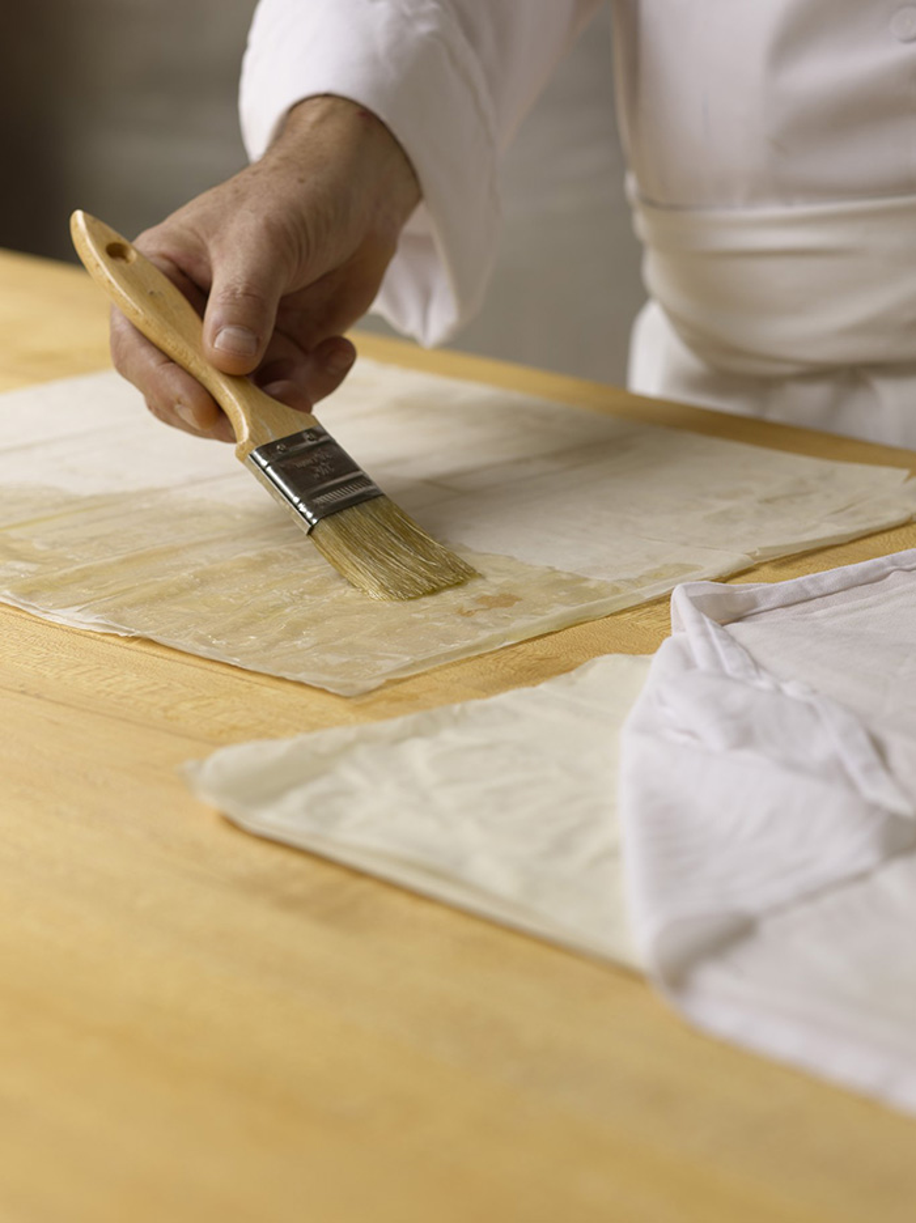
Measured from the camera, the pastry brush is 32.0 inches away.
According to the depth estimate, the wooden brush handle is 33.6 inches from the camera.
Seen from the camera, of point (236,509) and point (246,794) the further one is point (236,509).
